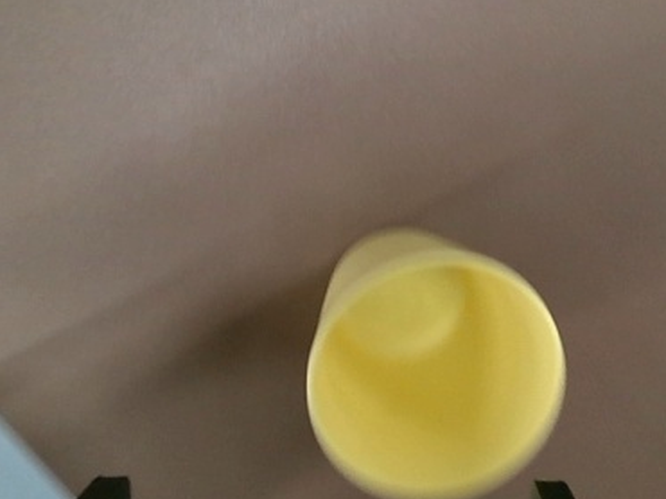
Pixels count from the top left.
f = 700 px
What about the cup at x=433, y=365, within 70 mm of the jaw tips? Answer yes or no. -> No.
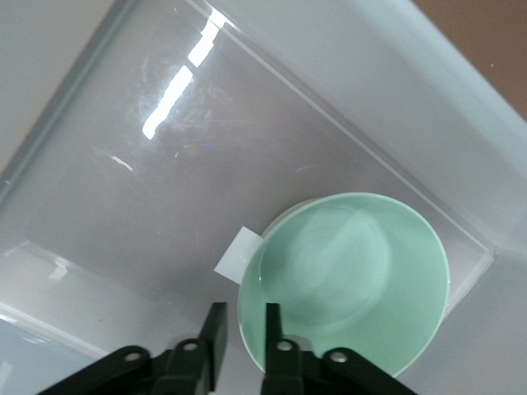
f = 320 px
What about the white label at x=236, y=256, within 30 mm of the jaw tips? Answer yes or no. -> No.
